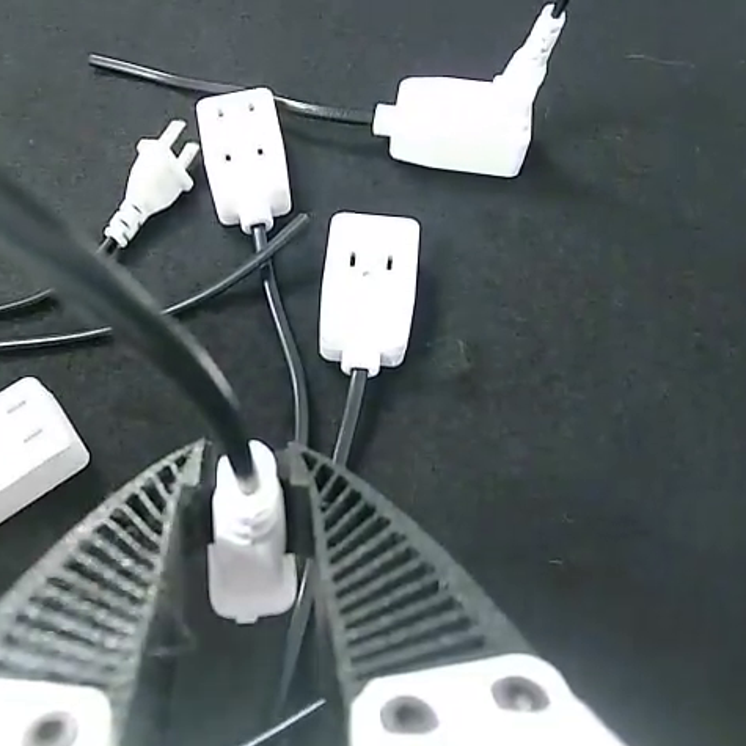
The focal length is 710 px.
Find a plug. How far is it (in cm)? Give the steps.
Position in the image: (245, 550)
Endpoints: (213, 535), (285, 529)
Size in pixels = sqrt((285 - 213)^2 + (535 - 529)^2) = 72 px
True size: about 1.2 cm
Depth = focal length * true size / size in pixels = 710 * 1.2 / 72 = 11.8 cm
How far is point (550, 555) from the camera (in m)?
0.20
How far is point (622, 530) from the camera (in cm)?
20.2
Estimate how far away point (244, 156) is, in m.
0.26
